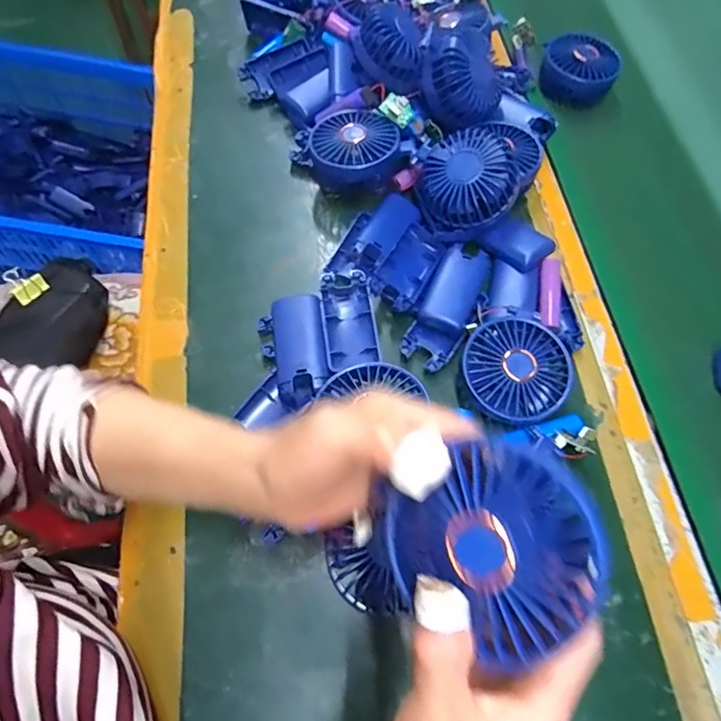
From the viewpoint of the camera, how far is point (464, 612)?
7.34 inches

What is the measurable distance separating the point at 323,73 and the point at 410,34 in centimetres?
11.2

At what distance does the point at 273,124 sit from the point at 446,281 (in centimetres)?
30.1

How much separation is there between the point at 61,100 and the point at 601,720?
1.538 m

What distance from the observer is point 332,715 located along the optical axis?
33.3 centimetres

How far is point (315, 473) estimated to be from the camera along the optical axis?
225 mm

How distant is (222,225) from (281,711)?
42.8 cm

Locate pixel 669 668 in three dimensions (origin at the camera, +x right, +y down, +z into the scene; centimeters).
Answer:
(21.9, 21.8, 35.3)

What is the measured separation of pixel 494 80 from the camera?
20.66 inches

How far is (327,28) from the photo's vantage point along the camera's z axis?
0.586m

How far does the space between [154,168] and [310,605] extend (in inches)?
18.42

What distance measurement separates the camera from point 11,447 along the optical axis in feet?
0.927

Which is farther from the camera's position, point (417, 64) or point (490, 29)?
point (490, 29)

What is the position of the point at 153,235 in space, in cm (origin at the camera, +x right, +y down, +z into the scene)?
(-20.7, -12.5, 49.9)

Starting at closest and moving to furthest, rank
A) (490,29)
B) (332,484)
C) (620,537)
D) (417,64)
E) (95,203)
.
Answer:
(332,484), (620,537), (417,64), (490,29), (95,203)

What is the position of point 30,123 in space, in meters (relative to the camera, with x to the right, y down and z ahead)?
(-0.829, -0.595, 1.254)

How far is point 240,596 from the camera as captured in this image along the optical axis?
36.4 cm

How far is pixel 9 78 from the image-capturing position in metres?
1.181

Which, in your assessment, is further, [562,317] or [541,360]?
[562,317]

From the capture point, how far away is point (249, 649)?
34.8 cm

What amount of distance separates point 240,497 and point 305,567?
14.5cm

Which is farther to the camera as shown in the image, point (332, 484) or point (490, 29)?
point (490, 29)

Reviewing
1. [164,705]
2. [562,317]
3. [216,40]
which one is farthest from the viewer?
[216,40]
